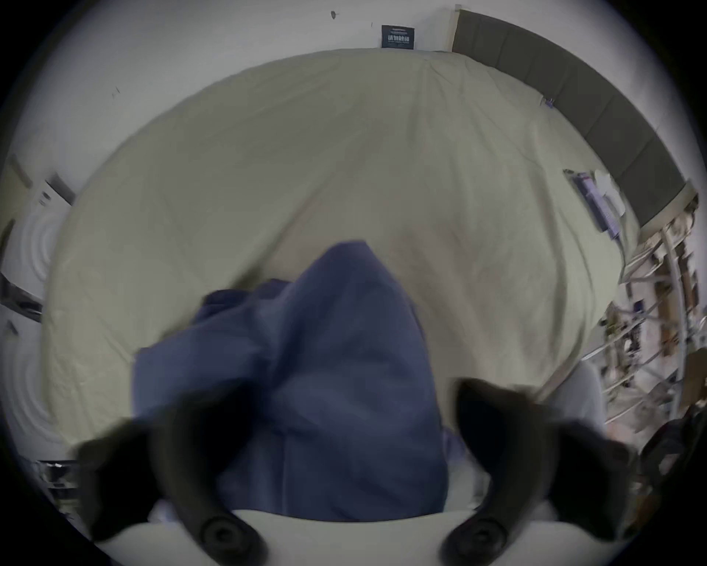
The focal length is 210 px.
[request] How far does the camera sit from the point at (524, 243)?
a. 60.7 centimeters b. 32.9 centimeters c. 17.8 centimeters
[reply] c.
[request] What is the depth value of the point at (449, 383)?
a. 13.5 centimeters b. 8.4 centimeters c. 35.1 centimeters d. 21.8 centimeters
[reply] a.
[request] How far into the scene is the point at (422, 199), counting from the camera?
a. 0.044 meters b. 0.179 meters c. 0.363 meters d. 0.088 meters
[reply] b.
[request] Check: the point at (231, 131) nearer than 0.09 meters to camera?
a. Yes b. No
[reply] b.
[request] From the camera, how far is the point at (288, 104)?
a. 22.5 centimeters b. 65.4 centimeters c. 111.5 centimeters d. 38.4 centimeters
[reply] a.
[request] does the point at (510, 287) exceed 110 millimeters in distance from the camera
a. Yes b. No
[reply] a.
